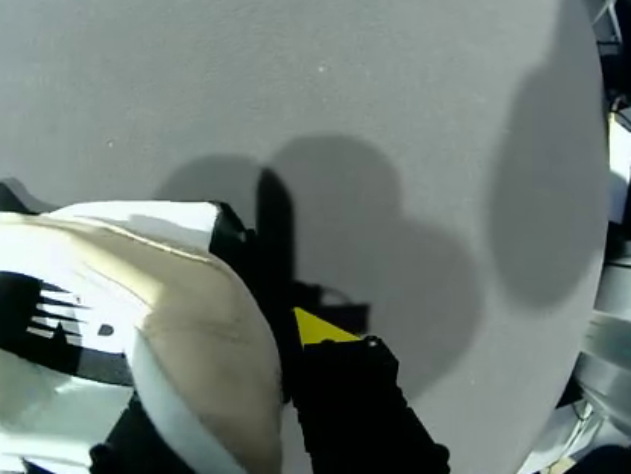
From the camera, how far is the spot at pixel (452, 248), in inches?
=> The depth is 6.6 in.
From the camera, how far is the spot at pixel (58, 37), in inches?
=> The depth is 5.1 in.
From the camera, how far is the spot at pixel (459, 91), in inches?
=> The depth is 6.4 in.
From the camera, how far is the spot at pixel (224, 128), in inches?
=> The depth is 5.9 in.
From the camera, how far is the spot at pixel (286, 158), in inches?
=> The depth is 6.1 in.
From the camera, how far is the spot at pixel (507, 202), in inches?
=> The depth is 6.7 in.
